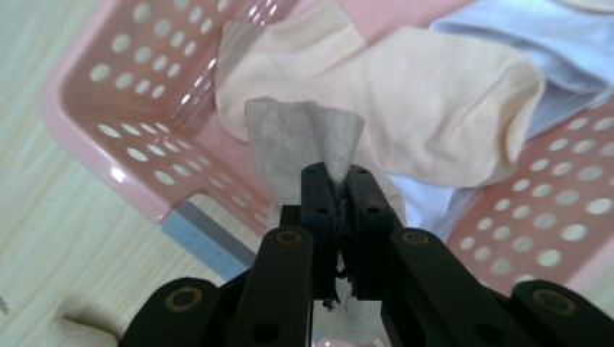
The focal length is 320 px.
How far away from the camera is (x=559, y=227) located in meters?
0.143

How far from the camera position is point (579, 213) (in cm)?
14.0

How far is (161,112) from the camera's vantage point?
18.9 cm

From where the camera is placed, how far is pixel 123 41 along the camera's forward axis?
129mm

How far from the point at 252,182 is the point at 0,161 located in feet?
0.549

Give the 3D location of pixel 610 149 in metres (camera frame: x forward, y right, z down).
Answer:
(0.148, 0.144, -0.011)

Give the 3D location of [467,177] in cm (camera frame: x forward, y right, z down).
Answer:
(17.9, 9.2, 0.2)

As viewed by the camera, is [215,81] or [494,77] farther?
[215,81]

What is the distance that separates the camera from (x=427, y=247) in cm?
7.1

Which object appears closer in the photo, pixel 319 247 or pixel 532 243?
pixel 319 247

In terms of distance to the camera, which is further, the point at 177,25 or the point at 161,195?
the point at 177,25

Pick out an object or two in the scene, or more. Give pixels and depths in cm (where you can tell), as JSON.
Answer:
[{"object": "pink basket", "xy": [102, 155], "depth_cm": 11.9}, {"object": "beige sock", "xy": [303, 140]}]

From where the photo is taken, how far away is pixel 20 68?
0.197 meters

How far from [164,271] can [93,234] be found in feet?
0.176

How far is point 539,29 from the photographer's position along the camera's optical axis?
0.167 metres

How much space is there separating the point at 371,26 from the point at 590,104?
0.130m

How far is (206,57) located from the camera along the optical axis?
187 mm

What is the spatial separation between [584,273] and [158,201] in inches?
6.69
